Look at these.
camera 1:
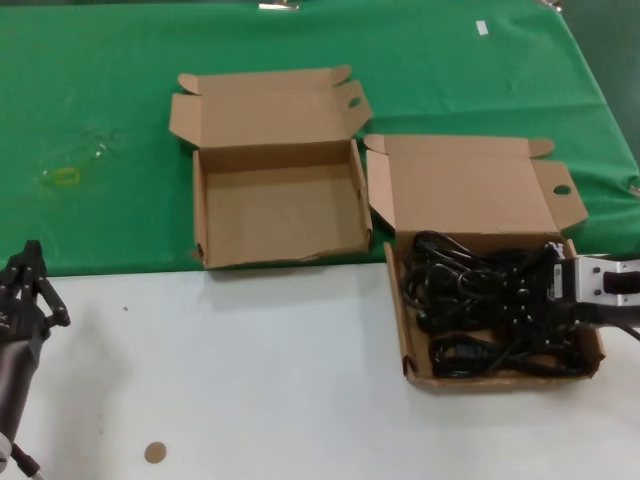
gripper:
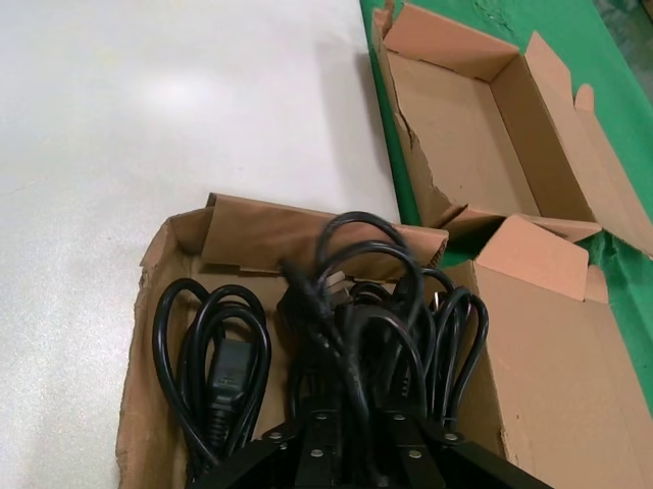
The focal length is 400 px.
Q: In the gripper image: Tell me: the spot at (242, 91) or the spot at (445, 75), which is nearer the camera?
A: The spot at (242, 91) is the nearer one.
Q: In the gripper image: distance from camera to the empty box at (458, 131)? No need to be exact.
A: Roughly 0.44 m.
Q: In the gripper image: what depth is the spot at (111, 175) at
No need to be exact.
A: The depth is 0.27 m.
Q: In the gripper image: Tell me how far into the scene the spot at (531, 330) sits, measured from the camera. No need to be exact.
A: 0.34 m, roughly.
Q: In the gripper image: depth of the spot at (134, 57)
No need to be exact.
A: That's 0.32 m.
